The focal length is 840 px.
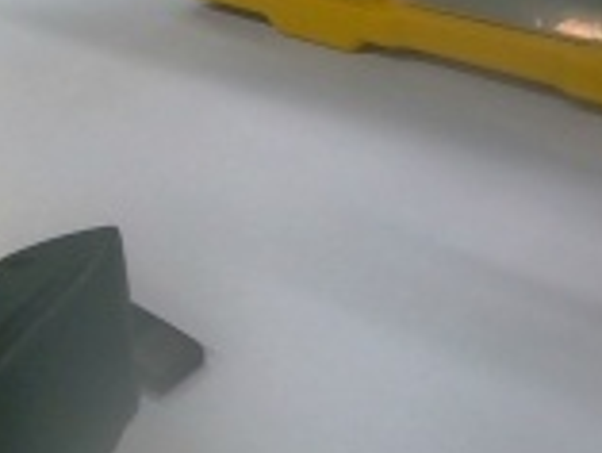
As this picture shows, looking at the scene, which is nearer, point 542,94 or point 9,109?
point 542,94

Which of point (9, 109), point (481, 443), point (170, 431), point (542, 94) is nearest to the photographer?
point (481, 443)

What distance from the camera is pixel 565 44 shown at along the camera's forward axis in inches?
12.47

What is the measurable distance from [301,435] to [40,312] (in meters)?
0.137

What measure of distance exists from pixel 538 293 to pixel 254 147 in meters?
0.137

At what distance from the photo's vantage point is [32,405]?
76 millimetres

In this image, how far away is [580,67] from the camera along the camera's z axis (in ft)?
1.007

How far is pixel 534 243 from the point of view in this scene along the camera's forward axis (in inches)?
9.95

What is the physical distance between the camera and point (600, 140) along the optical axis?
297mm

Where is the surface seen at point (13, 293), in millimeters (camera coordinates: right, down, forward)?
(-25, 6, 81)

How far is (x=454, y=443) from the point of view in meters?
0.196

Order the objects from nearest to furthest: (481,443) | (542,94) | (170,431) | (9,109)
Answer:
(481,443) < (170,431) < (542,94) < (9,109)

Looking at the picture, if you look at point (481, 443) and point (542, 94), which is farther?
point (542, 94)

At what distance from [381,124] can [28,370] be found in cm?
26.7

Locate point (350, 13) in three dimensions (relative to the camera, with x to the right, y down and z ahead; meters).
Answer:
(0.024, -0.098, 0.382)

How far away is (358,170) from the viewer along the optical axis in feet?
0.997

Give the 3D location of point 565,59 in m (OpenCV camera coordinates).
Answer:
(0.104, -0.065, 0.312)

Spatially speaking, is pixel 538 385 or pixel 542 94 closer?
pixel 538 385

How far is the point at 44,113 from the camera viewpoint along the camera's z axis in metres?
0.379

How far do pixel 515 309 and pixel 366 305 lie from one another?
0.043 m

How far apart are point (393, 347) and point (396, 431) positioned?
3.0 cm

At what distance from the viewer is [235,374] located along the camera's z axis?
0.227 meters

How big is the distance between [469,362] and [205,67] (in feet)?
0.764
